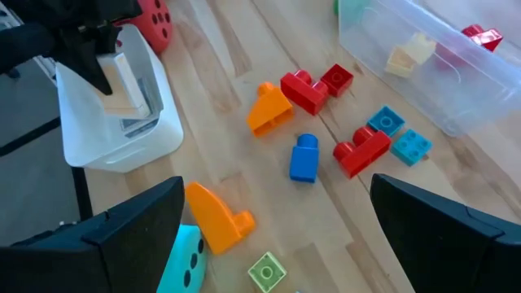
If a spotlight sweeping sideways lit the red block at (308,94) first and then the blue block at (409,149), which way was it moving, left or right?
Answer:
right
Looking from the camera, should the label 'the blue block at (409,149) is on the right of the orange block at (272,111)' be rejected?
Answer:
no
